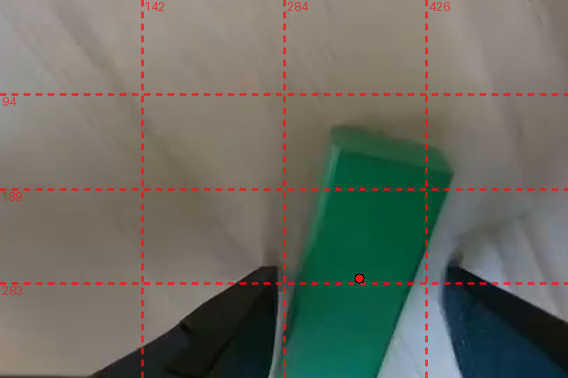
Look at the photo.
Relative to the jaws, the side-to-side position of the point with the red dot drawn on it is 0.4 cm left.
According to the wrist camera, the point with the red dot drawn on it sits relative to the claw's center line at 1.1 cm up.
